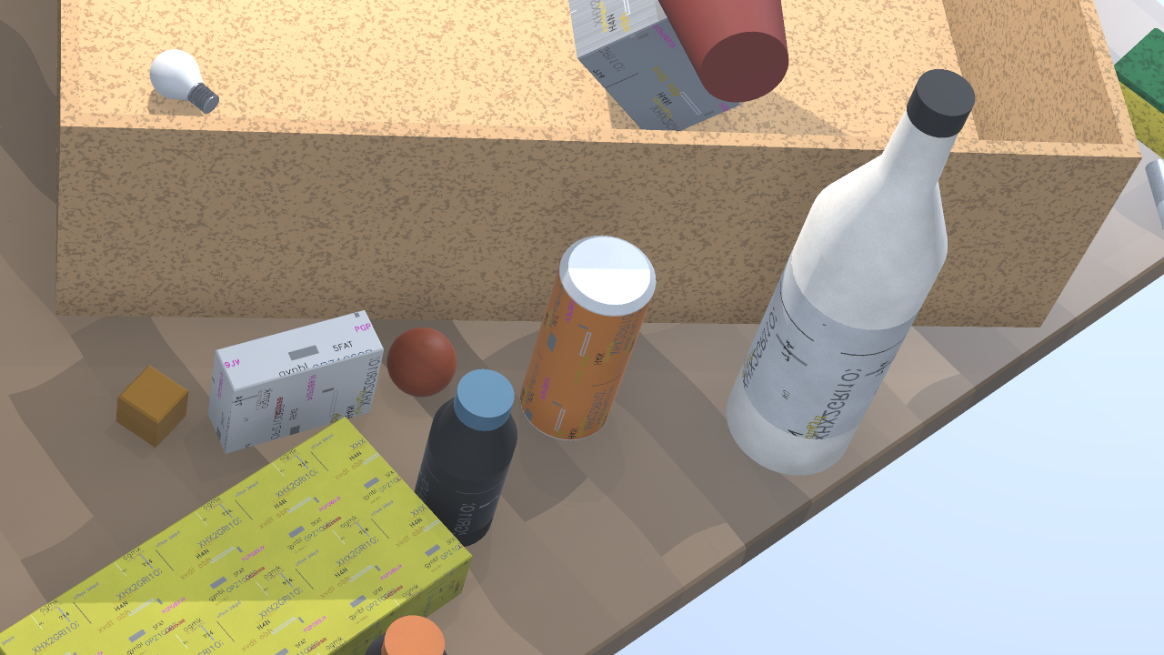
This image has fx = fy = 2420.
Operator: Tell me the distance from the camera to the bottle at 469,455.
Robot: 1.27 m
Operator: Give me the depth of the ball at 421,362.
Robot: 1.36 m
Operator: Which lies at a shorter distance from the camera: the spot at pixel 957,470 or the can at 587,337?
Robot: the can at 587,337
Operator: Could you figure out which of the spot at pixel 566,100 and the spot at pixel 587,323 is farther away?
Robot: the spot at pixel 566,100
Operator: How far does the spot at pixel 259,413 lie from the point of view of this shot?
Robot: 1.32 m
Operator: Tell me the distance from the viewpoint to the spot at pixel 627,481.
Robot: 1.38 m
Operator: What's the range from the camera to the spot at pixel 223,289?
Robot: 1.37 m
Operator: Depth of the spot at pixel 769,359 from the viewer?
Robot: 1.35 m
